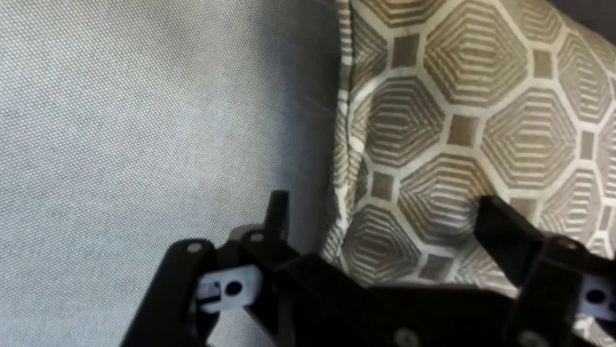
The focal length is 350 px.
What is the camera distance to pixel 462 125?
0.507 ft

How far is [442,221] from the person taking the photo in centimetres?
15.9

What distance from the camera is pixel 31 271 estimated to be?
160 millimetres

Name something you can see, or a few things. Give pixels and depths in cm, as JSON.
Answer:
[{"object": "tan pillow", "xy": [462, 125], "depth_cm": 15.4}]

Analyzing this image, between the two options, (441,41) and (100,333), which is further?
(100,333)

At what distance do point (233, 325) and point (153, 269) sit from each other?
6.6cm

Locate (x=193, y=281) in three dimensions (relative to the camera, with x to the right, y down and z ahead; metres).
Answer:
(-0.031, 0.029, 0.095)

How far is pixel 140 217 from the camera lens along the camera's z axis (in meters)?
0.18

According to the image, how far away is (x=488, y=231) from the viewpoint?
5.91 inches

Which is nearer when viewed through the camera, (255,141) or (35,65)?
(35,65)

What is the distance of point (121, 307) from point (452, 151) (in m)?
0.18

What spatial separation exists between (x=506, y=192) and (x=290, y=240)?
133mm

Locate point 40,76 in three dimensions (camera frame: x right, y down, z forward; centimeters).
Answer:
(-11.5, -4.2, 15.1)

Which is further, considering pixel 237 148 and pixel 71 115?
pixel 237 148

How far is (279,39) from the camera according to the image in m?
0.21

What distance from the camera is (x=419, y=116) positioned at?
0.509ft

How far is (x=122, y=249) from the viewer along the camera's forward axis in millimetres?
180

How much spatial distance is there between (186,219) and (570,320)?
174 mm
